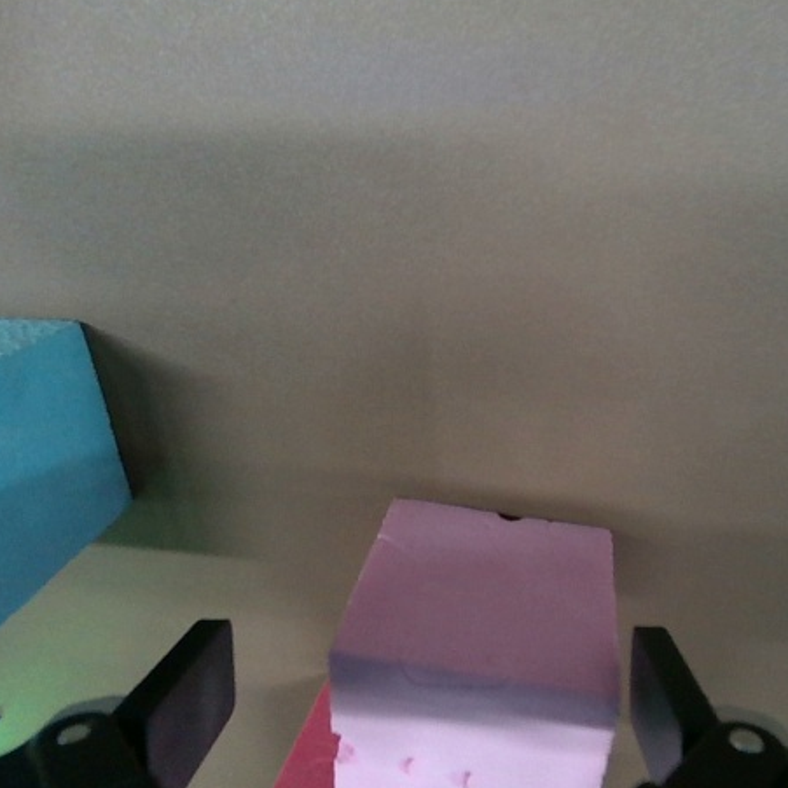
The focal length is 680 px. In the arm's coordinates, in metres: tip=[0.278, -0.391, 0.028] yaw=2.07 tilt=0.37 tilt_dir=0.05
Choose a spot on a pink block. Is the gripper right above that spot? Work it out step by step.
Pink block: at (481, 661)
Where the gripper would land: (433, 660)
Offset right in the image ≈ 0.015 m
Offset up in the image ≈ 0.018 m
Image right, in the arm's axes = (cos(yaw), sin(yaw)) = (cos(2.07), sin(2.07)) = (-0.479, 0.878)
Image up, in the arm's axes = (-sin(yaw), cos(yaw)) = (-0.878, -0.479)
Move = offset right × image right + offset up × image up = 0.015 × (-0.479, 0.878) + 0.018 × (-0.878, -0.479) = (-0.023, 0.005) m
Goal = tip + move = (0.278, -0.391) + (-0.023, 0.005) = (0.255, -0.386) m
Distance to move = √((-0.023)² + 0.005²) = 0.024 m
Lined up (within 0.02 m)? 0.024 ≥ 0.02, so no
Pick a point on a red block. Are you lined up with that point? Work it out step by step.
Red block: at (306, 773)
Where the gripper would land: (433, 660)
Offset right in the image ≈ -0.041 m
Offset up in the image ≈ -0.053 m
Image right, in the arm's axes = (cos(yaw), sin(yaw)) = (cos(2.07), sin(2.07)) = (-0.479, 0.878)
Image up, in the arm's axes = (-sin(yaw), cos(yaw)) = (-0.878, -0.479)
Move = offset right × image right + offset up × image up = -0.041 × (-0.479, 0.878) + (-0.053) × (-0.878, -0.479) = (0.066, -0.011) m
Goal = tip + move = (0.278, -0.391) + (0.066, -0.011) = (0.344, -0.402) m
Distance to move = √(0.066² + (-0.011)²) = 0.067 m
Lined up (within 0.02 m)? 0.067 ≥ 0.02, so no
